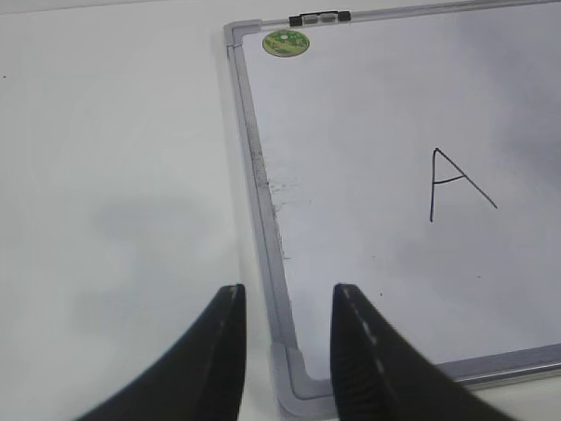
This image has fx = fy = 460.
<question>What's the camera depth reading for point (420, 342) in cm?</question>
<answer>~31.7 cm.</answer>
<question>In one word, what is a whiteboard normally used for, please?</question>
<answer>Writing</answer>
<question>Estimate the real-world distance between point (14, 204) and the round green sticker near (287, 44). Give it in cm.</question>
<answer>~33.4 cm.</answer>
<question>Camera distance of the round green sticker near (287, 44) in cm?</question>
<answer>~53.6 cm.</answer>
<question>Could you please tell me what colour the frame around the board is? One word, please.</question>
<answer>Grey</answer>
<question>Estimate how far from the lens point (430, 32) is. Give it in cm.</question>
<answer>~54.8 cm.</answer>
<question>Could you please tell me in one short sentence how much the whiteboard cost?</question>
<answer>I'm sorry, but the photo doesn't show what the whiteboard cost.</answer>
